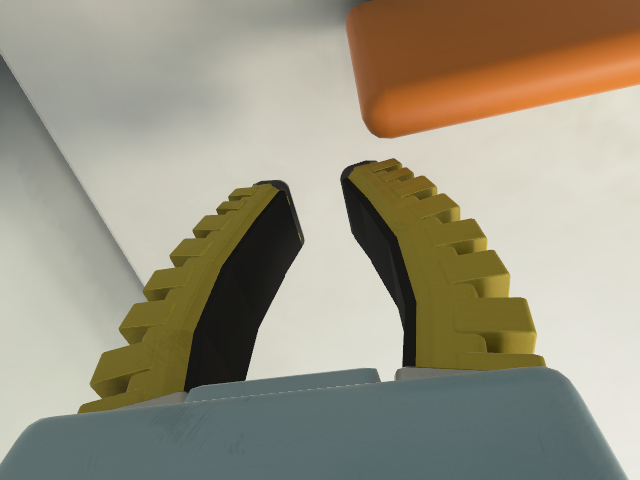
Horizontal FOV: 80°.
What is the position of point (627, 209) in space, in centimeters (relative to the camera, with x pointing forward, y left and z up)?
(24.2, -19.6, 1.9)

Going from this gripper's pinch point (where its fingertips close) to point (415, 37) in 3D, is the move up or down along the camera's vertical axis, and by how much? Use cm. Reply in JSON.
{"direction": "up", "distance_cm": 5.7}

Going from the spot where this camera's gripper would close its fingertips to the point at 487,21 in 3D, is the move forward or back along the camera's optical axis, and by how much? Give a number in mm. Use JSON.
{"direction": "back", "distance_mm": 19}

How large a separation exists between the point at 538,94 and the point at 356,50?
0.213ft

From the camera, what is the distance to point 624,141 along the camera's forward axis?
0.718 feet

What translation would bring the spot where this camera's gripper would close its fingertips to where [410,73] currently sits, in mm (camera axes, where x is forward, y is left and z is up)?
(-31, -26, 37)

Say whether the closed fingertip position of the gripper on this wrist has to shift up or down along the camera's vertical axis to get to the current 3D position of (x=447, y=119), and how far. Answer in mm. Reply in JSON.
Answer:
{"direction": "up", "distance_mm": 24}

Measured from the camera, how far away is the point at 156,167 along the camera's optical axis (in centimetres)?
24.1

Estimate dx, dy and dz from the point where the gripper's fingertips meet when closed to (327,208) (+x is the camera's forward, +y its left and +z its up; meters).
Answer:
(0.111, -0.004, 0.010)

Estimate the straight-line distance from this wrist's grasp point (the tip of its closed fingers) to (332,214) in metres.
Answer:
0.11

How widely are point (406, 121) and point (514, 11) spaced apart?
0.186 ft

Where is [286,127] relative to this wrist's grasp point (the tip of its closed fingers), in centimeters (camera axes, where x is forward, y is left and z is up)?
(8.3, 2.0, 5.6)

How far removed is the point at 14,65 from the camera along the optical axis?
21.2 centimetres

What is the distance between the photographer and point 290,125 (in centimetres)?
22.3

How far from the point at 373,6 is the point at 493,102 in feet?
0.28

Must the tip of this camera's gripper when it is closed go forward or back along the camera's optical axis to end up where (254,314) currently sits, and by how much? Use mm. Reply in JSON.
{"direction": "back", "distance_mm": 26}

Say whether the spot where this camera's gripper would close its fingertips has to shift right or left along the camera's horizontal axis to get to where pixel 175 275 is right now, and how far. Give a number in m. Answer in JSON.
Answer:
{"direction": "left", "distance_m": 0.038}

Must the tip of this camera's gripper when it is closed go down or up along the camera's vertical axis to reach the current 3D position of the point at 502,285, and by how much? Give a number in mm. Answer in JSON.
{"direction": "down", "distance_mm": 20}

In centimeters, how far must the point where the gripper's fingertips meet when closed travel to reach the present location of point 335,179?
10.4

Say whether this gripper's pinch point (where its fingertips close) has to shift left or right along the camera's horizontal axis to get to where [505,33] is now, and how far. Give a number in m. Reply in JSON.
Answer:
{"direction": "right", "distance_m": 0.054}
